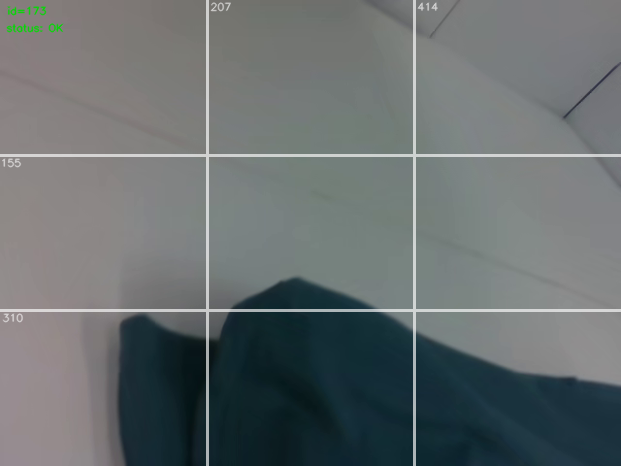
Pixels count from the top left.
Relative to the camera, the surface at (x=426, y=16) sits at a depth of 103.0 cm.
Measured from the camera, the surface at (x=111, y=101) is 40.0 cm away.
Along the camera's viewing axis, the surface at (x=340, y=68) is 70.3 cm out.
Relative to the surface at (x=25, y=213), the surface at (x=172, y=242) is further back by 4.5 cm.
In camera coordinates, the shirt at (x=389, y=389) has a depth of 33.6 cm.
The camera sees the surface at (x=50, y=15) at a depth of 42.9 cm.
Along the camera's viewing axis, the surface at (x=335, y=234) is 44.6 cm out.
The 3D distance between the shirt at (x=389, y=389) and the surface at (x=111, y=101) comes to 25.9 cm.
